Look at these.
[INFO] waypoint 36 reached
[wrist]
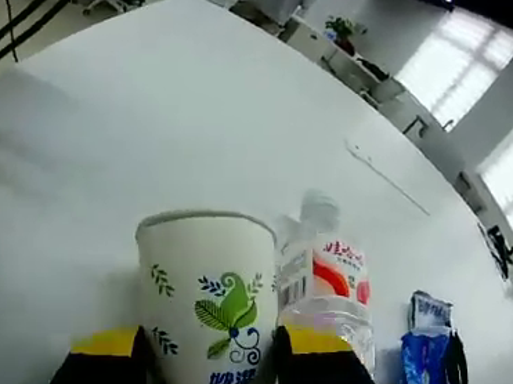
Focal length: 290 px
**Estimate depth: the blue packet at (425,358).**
214 millimeters

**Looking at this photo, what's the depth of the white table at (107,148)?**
210 millimeters

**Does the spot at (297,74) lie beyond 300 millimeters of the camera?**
yep

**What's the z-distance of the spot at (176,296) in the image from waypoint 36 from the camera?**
88 millimeters

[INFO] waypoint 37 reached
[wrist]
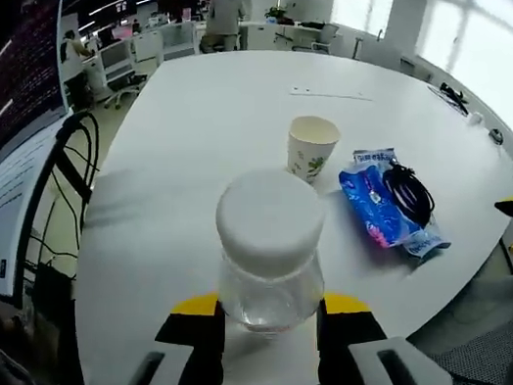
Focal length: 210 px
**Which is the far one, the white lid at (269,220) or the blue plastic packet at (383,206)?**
the blue plastic packet

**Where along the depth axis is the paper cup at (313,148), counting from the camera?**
244 millimeters

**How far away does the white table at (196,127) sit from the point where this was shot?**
397 millimeters

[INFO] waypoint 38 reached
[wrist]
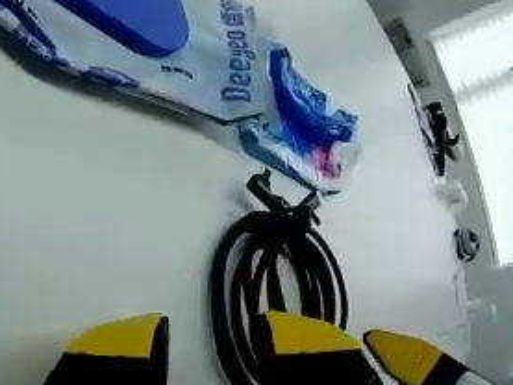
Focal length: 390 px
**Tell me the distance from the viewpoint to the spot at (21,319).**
100 millimeters

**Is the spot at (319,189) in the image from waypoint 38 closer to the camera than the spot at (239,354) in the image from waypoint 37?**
nope

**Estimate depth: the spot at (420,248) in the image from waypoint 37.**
206 millimeters

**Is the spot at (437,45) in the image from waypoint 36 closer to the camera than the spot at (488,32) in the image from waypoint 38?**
nope

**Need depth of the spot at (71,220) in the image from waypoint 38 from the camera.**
124 millimeters

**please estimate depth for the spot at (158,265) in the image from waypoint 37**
221 millimeters

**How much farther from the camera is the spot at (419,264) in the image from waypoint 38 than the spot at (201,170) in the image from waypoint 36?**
359 millimeters

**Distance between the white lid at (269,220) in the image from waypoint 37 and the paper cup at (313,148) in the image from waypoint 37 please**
207 millimeters

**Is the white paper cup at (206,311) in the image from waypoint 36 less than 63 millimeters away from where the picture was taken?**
nope

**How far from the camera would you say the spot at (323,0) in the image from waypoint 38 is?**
558 millimeters

